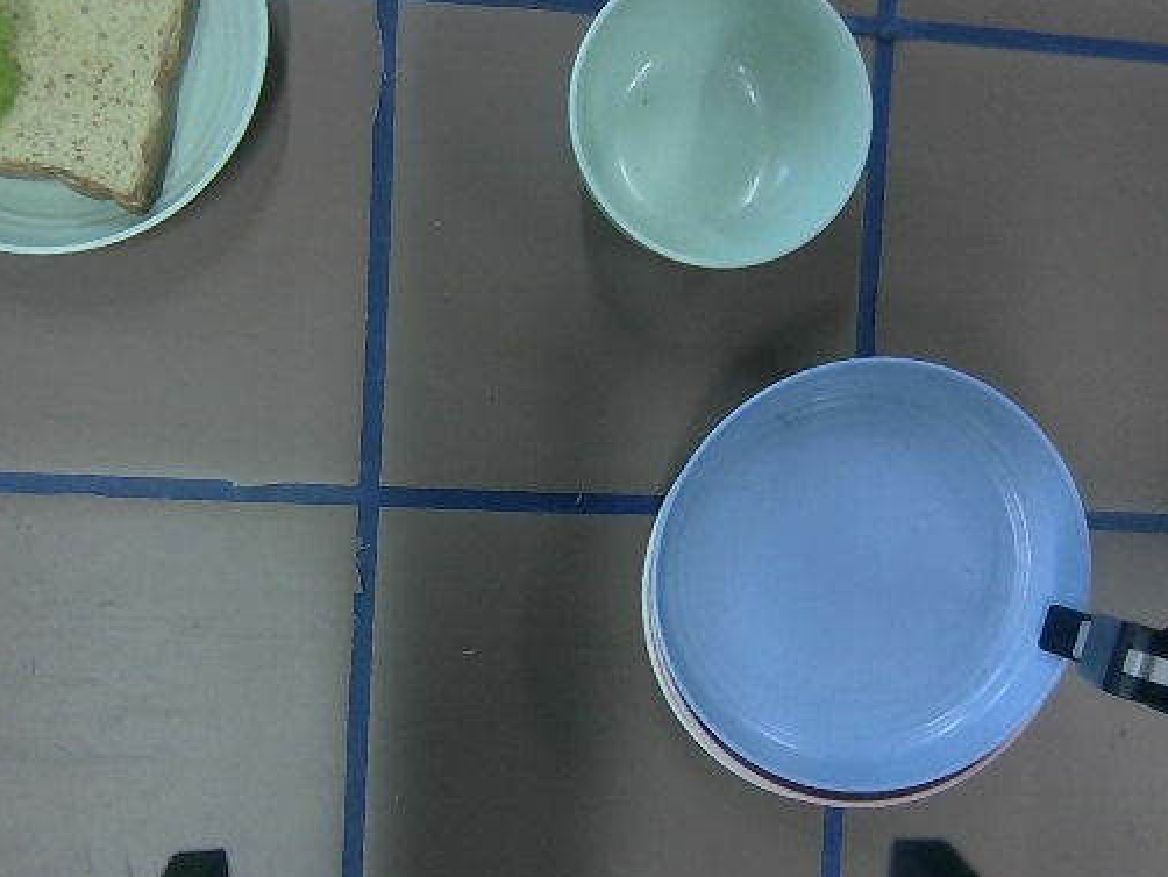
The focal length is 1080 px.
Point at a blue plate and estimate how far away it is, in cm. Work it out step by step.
Pixel: (869, 538)
Opposite edges: (672, 675), (1069, 477)
Span in the image = √((1069 − 672)² + (675 − 477)²) = 444 px
Actual span ≈ 20.5 cm
Depth = focal length × actual span ÷ span in the image = 1080 × 20.5 ÷ 444 = 49.9 cm
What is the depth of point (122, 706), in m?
0.515
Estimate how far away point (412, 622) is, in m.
0.526
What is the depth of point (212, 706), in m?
0.519
